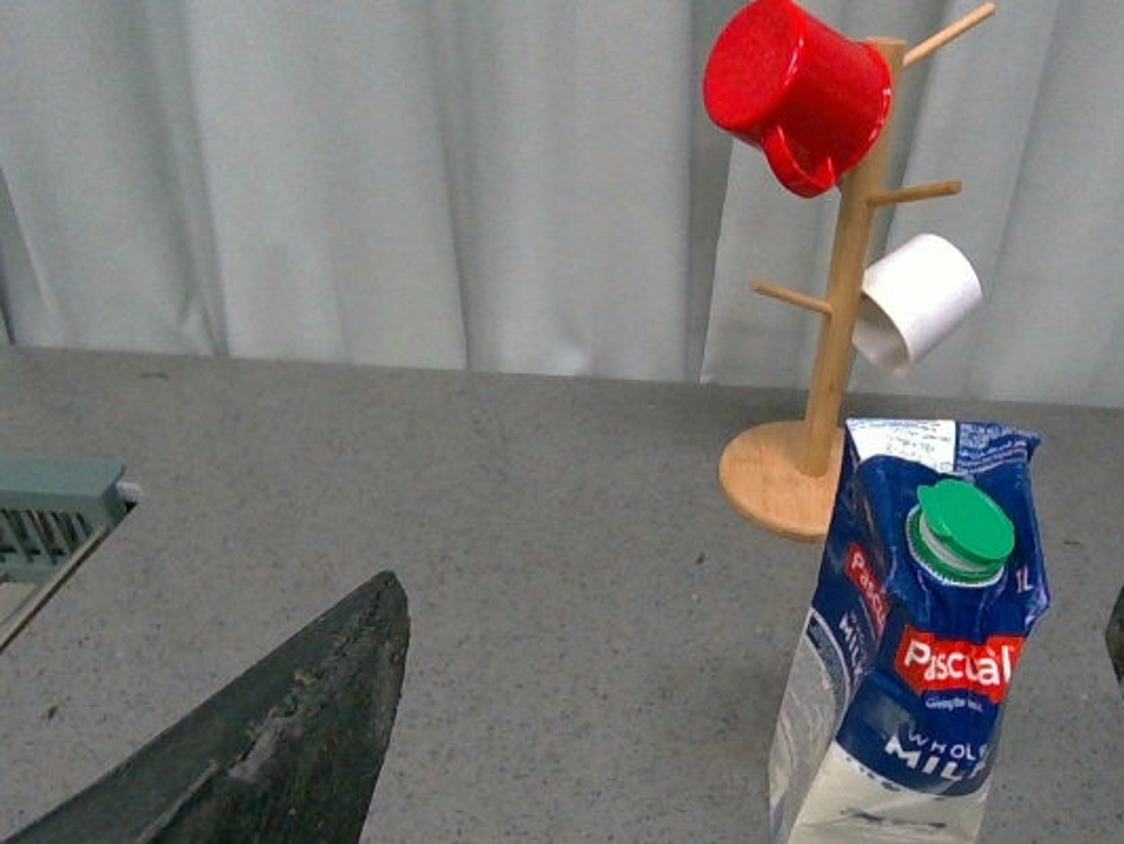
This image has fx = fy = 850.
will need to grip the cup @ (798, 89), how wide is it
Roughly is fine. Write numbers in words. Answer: Four inches.
